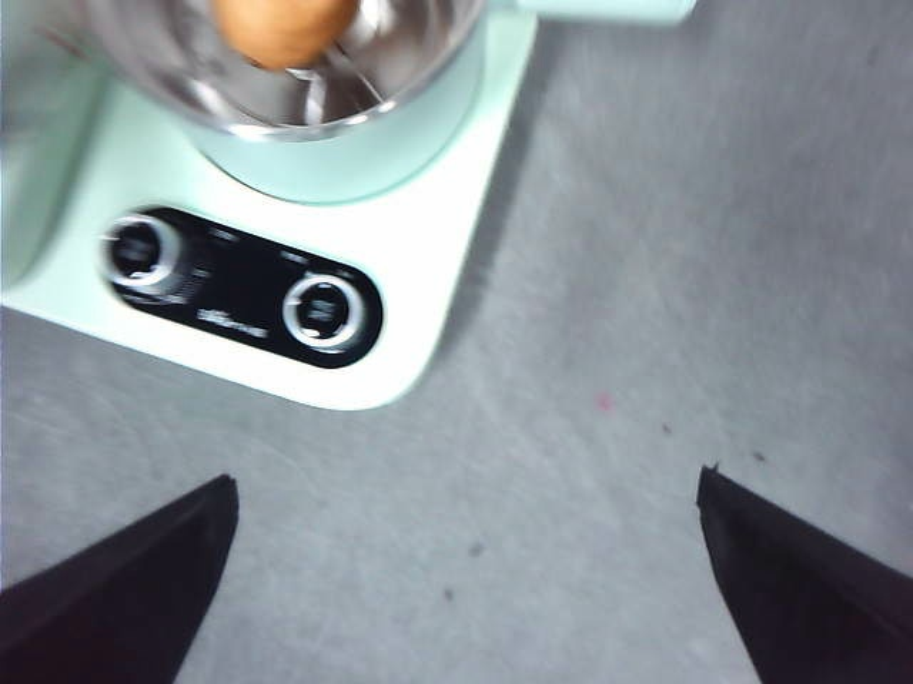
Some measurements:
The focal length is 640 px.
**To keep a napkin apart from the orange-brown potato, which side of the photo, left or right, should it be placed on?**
Right.

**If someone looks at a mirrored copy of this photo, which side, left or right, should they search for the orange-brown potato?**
Right.

